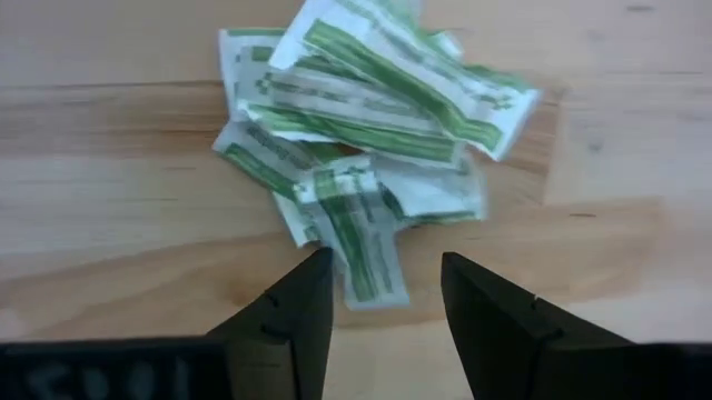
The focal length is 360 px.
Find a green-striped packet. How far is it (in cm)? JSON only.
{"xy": [337, 189], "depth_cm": 9.7}
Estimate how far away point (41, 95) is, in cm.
8.5
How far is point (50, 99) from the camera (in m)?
0.085
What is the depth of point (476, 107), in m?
0.094
